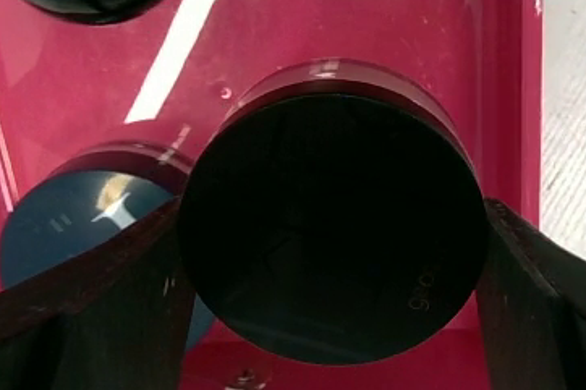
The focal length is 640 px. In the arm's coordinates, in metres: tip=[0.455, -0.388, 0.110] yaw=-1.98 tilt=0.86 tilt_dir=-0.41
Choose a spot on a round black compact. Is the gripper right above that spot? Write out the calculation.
Round black compact: pixel (331, 233)
Going straight down, the gripper lands at: (334, 212)
Error right in the image ≈ 0.000 m
Error up in the image ≈ -0.001 m
Image right, in the arm's axes = (cos(yaw), sin(yaw)) = (cos(-1.98), sin(-1.98)) = (-0.398, -0.917)
Image up, in the arm's axes = (-sin(yaw), cos(yaw)) = (0.917, -0.398)
Move = error right × image right + error up × image up = 0.000 × (-0.398, -0.917) + (-0.001) × (0.917, -0.398) = (-0.001, 0.000) m
New position = tip + move = (0.455, -0.388) + (-0.001, 0.000) = (0.454, -0.388) m
Length of the move = √((-0.001)² + 0.000²) = 0.001 m
Lined up (within 0.02 m)? 0.001 < 0.02, so yes
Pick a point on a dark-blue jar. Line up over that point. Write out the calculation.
Dark-blue jar: pixel (65, 233)
Going straight down, the gripper lands at: (334, 212)
Error right in the image ≈ -0.075 m
Error up in the image ≈ -0.008 m
Image right, in the arm's axes = (cos(yaw), sin(yaw)) = (cos(-1.98), sin(-1.98)) = (-0.398, -0.917)
Image up, in the arm's axes = (-sin(yaw), cos(yaw)) = (0.917, -0.398)
Move = error right × image right + error up × image up = -0.075 × (-0.398, -0.917) + (-0.008) × (0.917, -0.398) = (0.023, 0.072) m
New position = tip + move = (0.455, -0.388) + (0.023, 0.072) = (0.478, -0.316) m
Length of the move = √(0.023² + 0.072²) = 0.076 m
Lined up before moving (within 0.02 m)? 0.076 ≥ 0.02, so no
